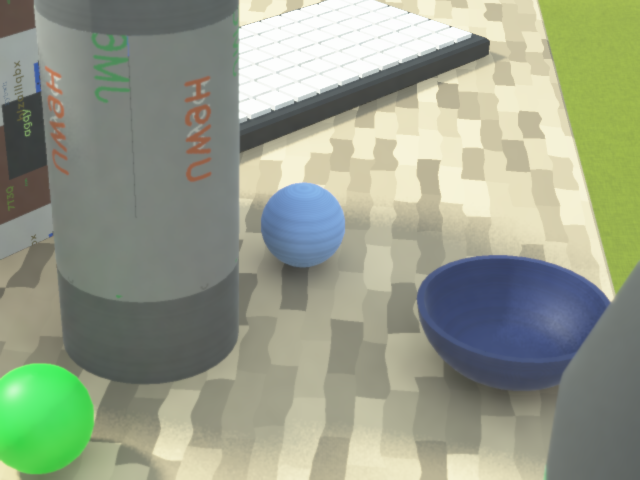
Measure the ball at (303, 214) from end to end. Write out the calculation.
Actual size ~ 3.9 cm
Edge pixels: (303, 183), (303, 266)
Size in the image = 266 - 183 = 83 px
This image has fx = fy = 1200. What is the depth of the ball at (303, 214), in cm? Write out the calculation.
Distance = focal length * actual size / size in the image = 1200 * 3.9 / 83 = 56.4 cm
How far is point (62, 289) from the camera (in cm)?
49.3
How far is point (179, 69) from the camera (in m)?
0.430
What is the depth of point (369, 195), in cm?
64.5
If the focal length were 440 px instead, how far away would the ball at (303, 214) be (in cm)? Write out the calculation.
Distance = focal length * actual size / size in the image = 440 * 3.9 / 83 = 20.7 cm
